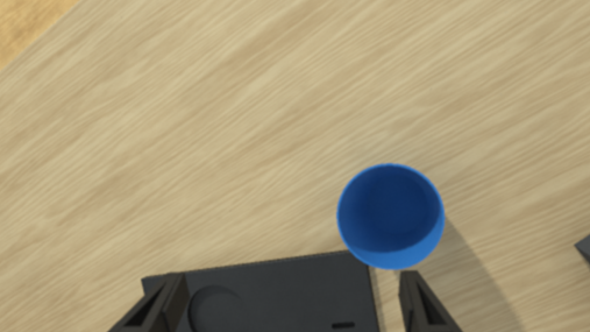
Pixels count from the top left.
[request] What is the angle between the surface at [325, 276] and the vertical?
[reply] about 90°
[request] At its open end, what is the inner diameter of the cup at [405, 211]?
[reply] about 0.058 m
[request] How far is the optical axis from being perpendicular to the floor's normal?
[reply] about 72°
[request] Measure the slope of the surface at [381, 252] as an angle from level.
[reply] about 82°
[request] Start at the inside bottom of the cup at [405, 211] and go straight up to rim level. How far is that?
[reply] about 0.055 m
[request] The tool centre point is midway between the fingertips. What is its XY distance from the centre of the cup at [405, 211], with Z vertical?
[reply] about 0.020 m
